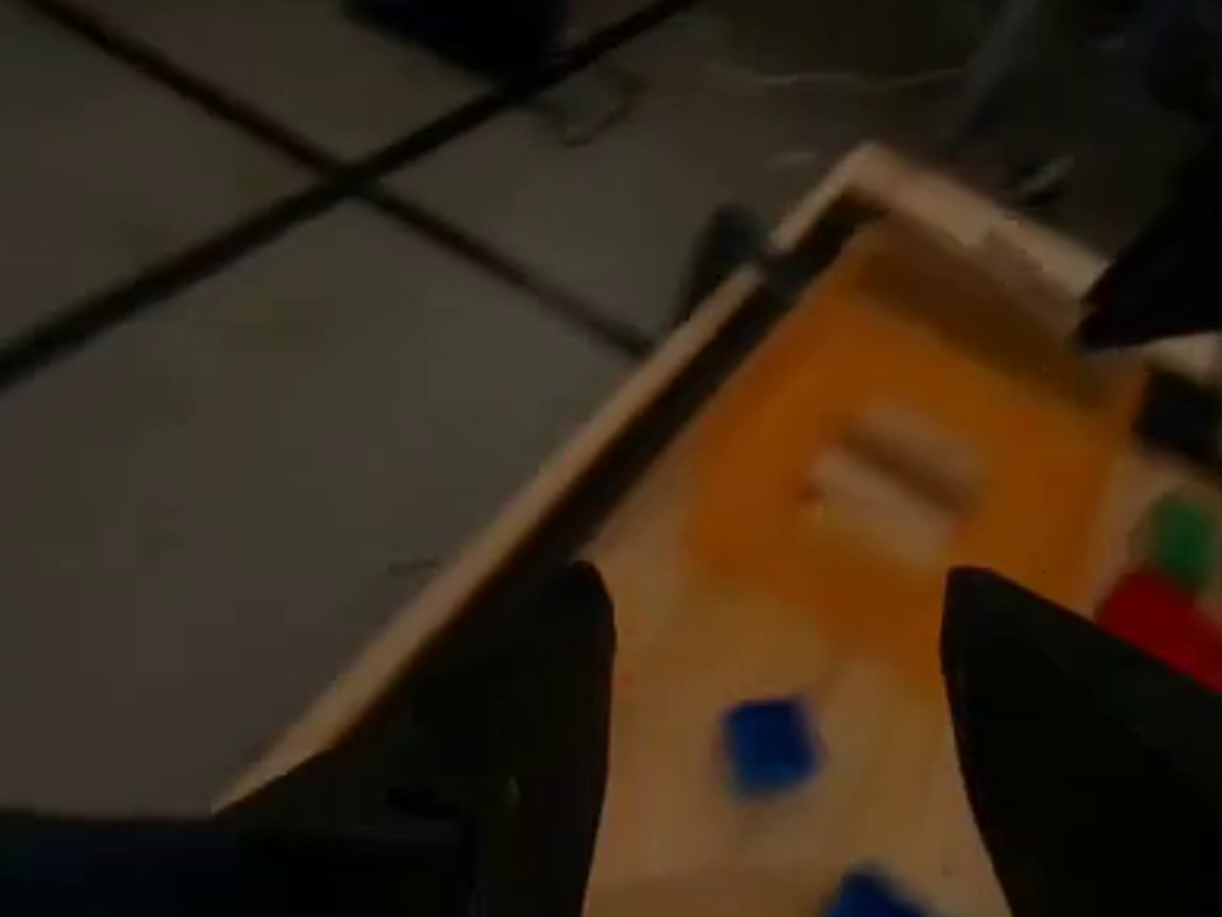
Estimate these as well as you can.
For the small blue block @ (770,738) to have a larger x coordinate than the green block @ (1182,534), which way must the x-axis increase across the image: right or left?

Left.

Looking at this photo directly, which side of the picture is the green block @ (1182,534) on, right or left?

Right.

